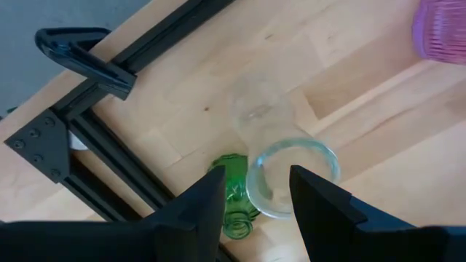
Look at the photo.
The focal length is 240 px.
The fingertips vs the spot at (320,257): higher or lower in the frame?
higher

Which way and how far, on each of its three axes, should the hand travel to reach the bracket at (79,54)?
left by 13.4 cm / up by 5.1 cm / forward by 9.8 cm

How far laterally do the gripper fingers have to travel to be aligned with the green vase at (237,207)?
left by 0.9 cm

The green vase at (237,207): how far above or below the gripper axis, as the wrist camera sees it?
down by 8.7 cm

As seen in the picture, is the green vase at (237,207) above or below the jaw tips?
below

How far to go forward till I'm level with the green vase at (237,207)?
8.8 cm

